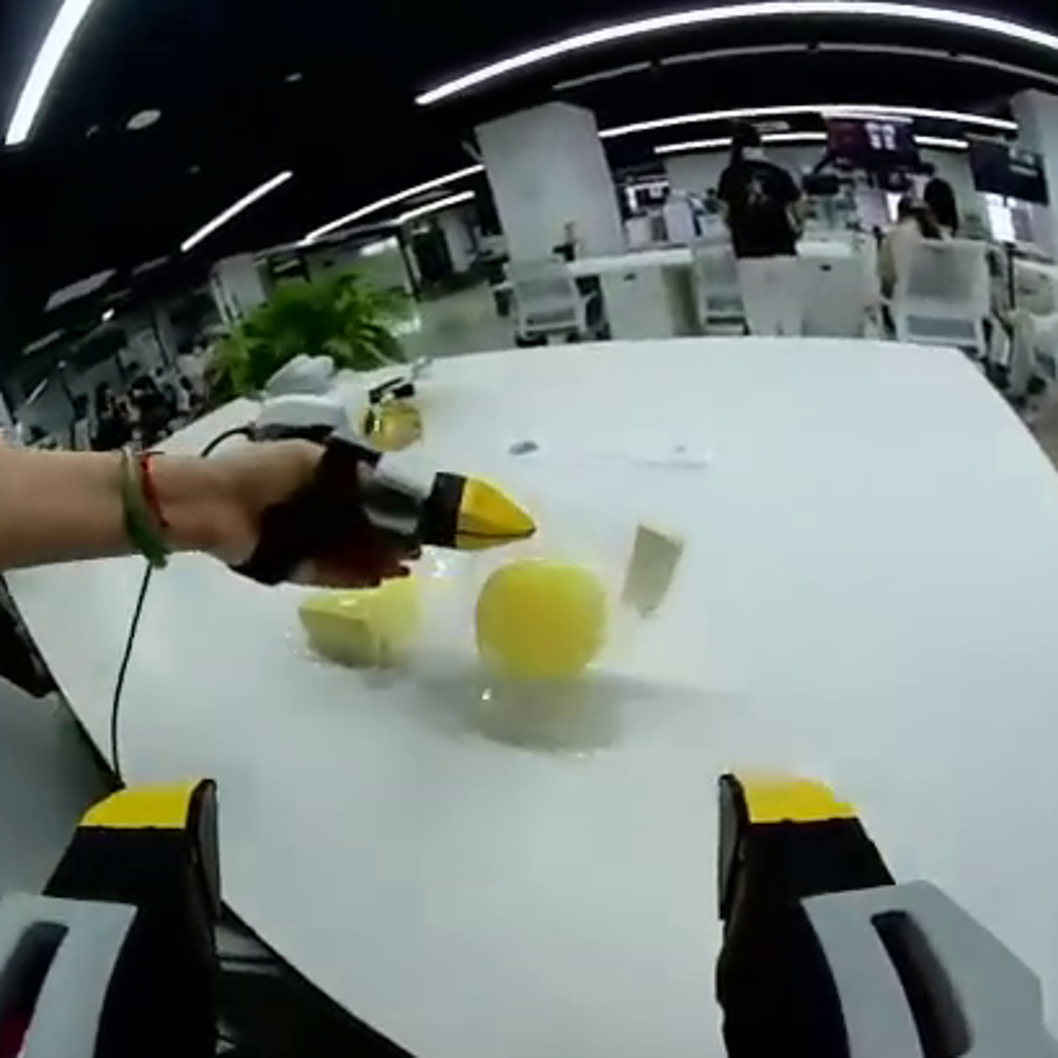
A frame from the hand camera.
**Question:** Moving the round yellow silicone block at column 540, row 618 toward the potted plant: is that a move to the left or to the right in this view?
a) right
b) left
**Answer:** b)

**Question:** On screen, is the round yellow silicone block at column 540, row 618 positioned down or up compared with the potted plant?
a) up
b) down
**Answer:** b)

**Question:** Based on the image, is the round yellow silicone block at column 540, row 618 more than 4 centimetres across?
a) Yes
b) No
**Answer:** a)

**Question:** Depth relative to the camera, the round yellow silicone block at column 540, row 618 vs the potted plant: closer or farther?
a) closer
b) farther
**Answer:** a)

